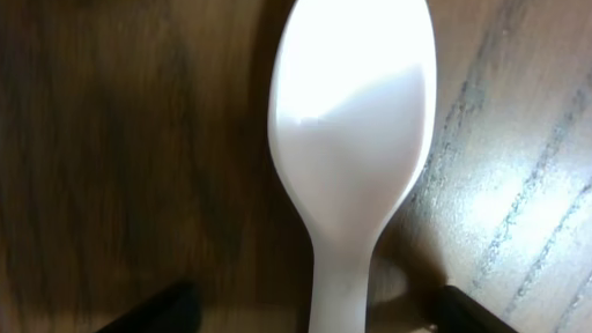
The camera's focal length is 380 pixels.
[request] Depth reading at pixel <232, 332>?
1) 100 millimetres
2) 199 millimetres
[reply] 1)
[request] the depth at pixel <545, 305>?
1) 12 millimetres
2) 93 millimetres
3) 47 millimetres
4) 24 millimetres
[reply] 2)
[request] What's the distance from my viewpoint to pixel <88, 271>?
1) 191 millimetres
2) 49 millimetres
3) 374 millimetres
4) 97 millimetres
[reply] 4)
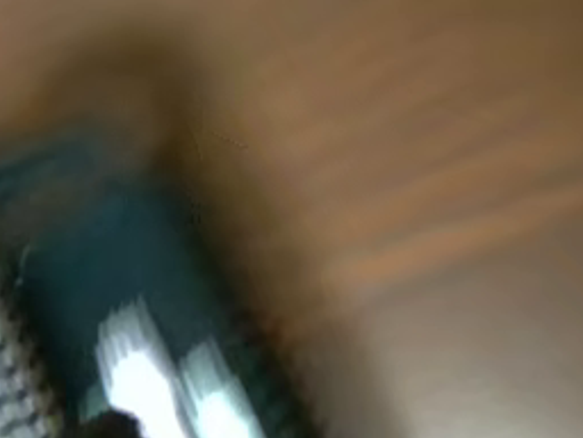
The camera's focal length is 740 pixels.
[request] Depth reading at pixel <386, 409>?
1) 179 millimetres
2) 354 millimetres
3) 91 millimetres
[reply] 2)
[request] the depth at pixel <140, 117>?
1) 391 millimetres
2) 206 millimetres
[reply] 1)
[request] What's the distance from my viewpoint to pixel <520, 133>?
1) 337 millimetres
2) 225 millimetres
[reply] 1)
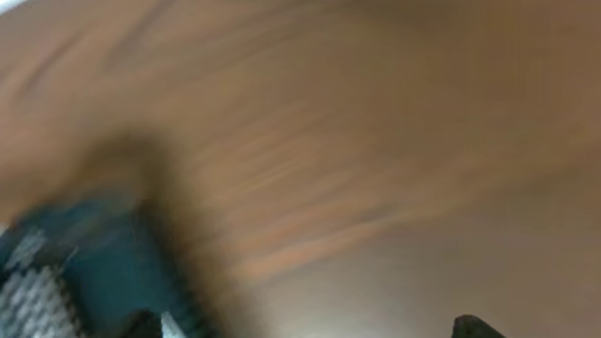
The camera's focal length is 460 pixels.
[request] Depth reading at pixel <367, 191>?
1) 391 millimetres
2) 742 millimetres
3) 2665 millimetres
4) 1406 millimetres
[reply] 1)
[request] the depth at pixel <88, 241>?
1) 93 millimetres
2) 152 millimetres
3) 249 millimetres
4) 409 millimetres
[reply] 4)
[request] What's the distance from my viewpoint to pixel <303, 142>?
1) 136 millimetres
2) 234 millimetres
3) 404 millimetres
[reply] 3)
